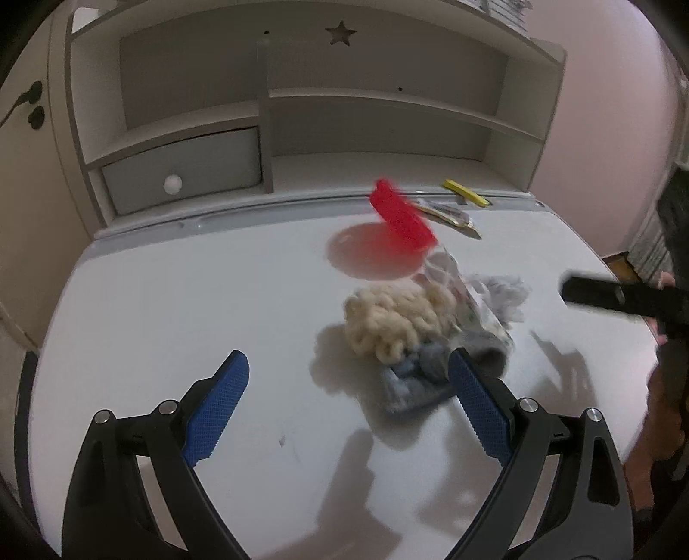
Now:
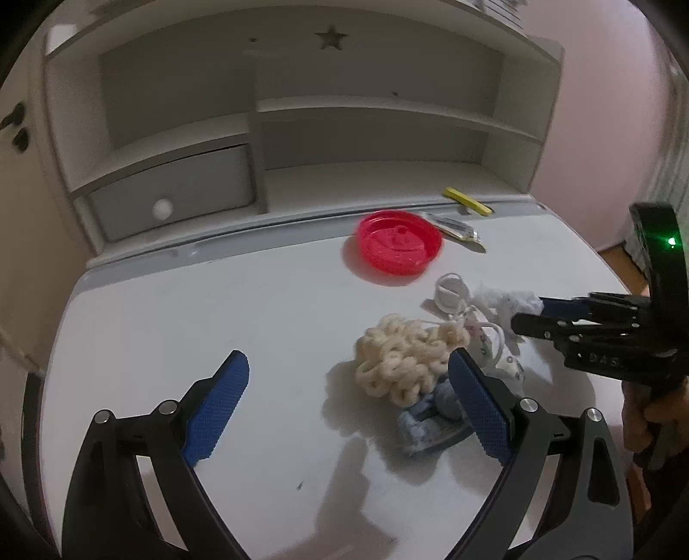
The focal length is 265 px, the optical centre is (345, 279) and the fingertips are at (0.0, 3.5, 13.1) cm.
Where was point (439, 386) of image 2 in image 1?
[424, 348]
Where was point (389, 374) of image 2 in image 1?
[373, 326]
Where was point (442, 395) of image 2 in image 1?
[426, 355]
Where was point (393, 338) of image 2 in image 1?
[379, 296]
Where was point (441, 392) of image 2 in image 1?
[426, 352]
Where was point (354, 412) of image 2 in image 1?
[340, 370]
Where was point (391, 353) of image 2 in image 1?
[376, 308]
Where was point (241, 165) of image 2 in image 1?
[249, 147]
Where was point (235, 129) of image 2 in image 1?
[245, 113]
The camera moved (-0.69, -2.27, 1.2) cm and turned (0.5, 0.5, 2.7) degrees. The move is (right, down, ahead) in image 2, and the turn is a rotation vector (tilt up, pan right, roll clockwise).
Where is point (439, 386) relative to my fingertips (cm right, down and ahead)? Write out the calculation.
In image 1: (424, 348)
Lens distortion: too large to triangulate
Depth by eye ~ 13.6 cm
Right of the camera ~ 5.3 cm
Down from the camera ~ 6.1 cm
Offset = (right, down, depth) - fingertips = (5.3, 6.1, 13.6) - (0.0, 3.5, 13.1) = (5.3, 2.6, 0.5) cm
Is that point where the fingertips would close? no
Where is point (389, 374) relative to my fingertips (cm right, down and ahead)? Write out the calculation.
In image 1: (373, 326)
Lens distortion: too large to triangulate
Depth by eye ~ 13.6 cm
Right of the camera ~ 2.4 cm
Down from the camera ~ 5.1 cm
Offset = (right, down, depth) - fingertips = (2.4, 5.1, 13.6) - (0.0, 3.5, 13.1) = (2.4, 1.6, 0.5) cm
Is that point where the fingertips would close? maybe
